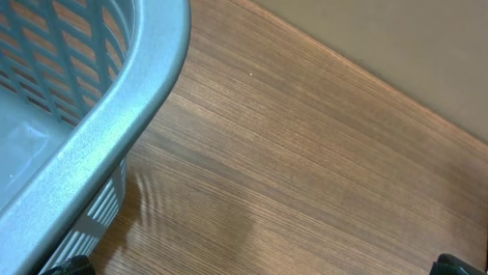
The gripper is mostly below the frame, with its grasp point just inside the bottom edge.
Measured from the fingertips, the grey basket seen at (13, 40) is 26.3 centimeters away.
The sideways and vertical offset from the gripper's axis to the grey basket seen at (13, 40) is 18.4 centimeters left and 4.0 centimeters up.
